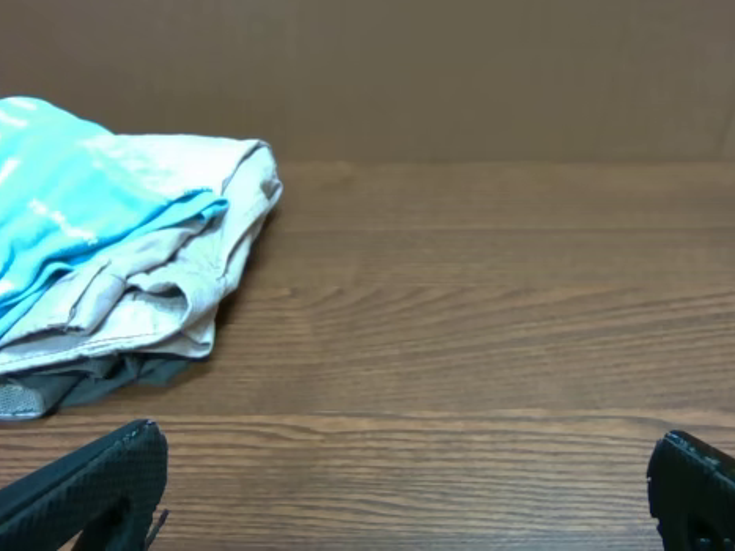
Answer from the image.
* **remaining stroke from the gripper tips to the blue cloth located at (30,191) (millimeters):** 246
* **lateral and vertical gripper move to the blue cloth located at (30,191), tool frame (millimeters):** 248 to the left, then 27 down
